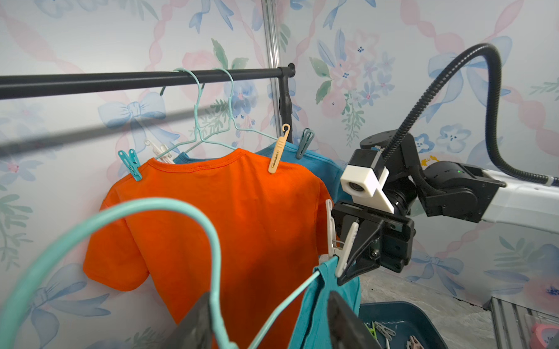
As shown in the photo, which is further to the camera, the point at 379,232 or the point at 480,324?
the point at 480,324

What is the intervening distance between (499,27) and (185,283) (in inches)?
33.97

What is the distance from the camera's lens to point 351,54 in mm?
679

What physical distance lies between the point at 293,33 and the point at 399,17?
0.335 metres

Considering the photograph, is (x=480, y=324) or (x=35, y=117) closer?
(x=35, y=117)

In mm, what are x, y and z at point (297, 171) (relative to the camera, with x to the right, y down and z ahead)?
(31, -4, 363)

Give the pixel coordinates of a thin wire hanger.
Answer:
(217, 249)

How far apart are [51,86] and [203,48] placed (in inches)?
19.14

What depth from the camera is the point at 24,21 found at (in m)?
0.339

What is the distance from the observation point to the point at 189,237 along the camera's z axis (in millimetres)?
394

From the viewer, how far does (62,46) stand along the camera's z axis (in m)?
0.378

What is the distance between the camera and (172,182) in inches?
14.43

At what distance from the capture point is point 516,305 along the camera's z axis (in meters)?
0.642

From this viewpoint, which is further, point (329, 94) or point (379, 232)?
point (329, 94)

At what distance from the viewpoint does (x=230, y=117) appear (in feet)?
2.298

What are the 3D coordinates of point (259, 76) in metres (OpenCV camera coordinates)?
(-0.044, -0.198, 0.457)

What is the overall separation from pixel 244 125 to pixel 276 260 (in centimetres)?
48.9

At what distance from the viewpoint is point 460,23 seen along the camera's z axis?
52.0 centimetres
